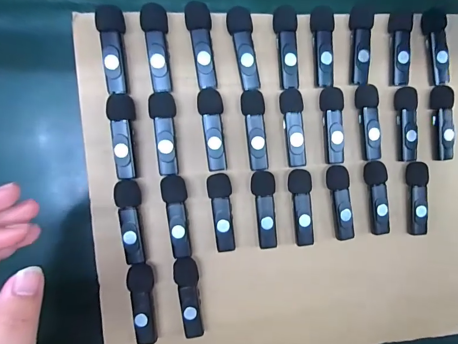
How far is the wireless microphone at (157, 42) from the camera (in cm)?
26.2
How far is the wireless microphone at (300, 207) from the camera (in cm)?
29.0
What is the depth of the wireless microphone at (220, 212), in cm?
27.9
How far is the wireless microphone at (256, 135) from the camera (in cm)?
27.9
